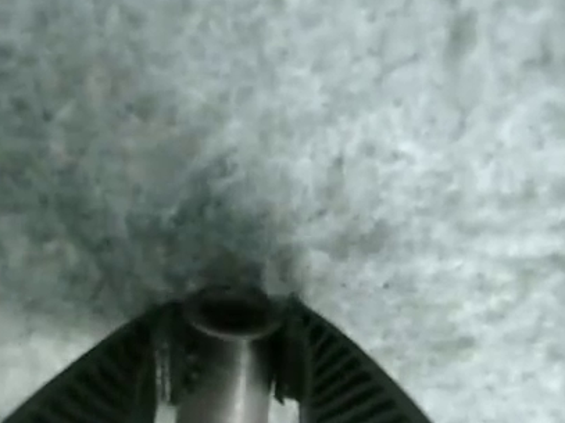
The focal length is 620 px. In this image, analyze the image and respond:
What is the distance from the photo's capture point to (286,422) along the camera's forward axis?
0.132 metres

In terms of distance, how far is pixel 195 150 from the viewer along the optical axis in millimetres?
109

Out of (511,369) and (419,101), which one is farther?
(511,369)

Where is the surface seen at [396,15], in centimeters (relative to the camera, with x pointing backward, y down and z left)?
(-10.1, -3.1, -1.8)

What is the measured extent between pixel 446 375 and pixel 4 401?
0.091 metres

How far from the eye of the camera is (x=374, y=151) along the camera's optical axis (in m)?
0.110

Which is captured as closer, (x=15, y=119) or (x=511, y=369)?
(x=15, y=119)

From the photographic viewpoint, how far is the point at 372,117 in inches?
4.24

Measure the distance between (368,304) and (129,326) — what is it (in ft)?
0.149

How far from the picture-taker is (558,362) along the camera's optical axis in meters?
0.128

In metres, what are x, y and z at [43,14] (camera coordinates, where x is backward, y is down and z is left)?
(-0.096, -0.031, 0.037)

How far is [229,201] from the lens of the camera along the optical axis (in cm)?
11.3

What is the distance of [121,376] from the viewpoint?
0.099 meters

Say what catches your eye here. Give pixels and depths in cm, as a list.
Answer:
- sleeve (225, 415): 11.2 cm

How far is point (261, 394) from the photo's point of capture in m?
0.114

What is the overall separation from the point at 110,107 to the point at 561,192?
80mm

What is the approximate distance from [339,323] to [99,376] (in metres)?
0.048
